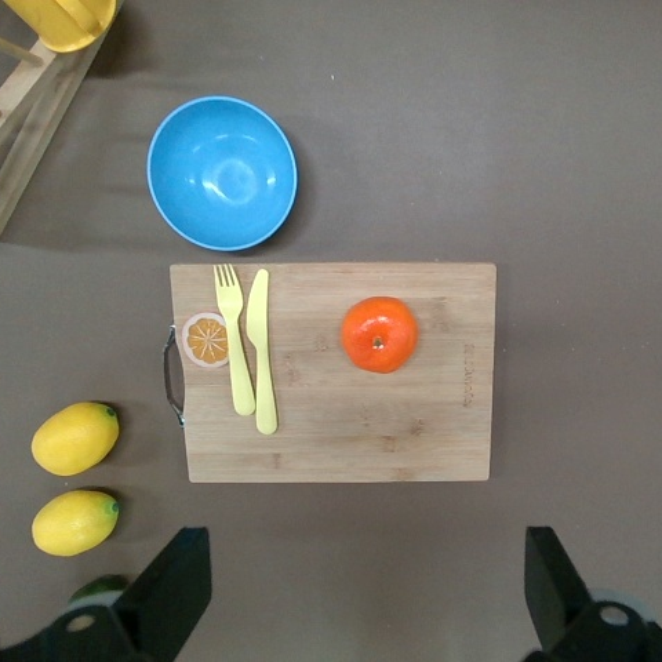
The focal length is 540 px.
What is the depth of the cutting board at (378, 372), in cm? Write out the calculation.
Physical span ≈ 32.0 cm
Opposite edges: (183, 372), (491, 373)
Span in pixels = √((491 - 183)² + (373 - 372)²) = 308 px
Distance from the camera = focal length × physical span / span in pixels = 540 × 32.0 / 308 = 56.1 cm
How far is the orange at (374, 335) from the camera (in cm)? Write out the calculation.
Physical span ≈ 7.0 cm
Opposite edges: (342, 335), (417, 335)
Span in pixels = 417 - 342 = 75 px
Distance from the camera = focal length × physical span / span in pixels = 540 × 7.0 / 75 = 50.4 cm
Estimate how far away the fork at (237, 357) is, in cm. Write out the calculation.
Physical span ≈ 15.5 cm
Opposite edges: (226, 265), (244, 414)
Span in pixels = √((244 - 226)² + (414 - 265)²) = 150 px
Distance from the camera = focal length × physical span / span in pixels = 540 × 15.5 / 150 = 55.8 cm
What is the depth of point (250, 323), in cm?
54.2
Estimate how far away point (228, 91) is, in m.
0.51
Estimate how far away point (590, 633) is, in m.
0.10
